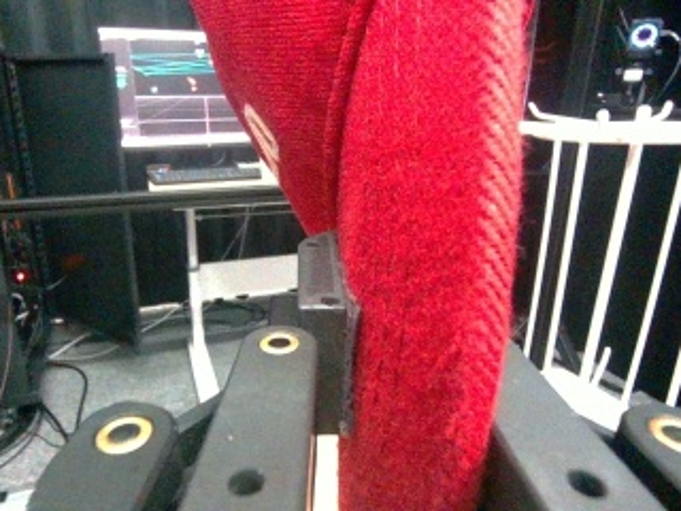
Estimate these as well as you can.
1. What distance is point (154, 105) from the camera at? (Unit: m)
Approximately 1.42 m.
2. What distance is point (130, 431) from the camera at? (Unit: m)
Approximately 0.06 m.
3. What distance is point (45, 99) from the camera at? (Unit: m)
Approximately 1.41 m.
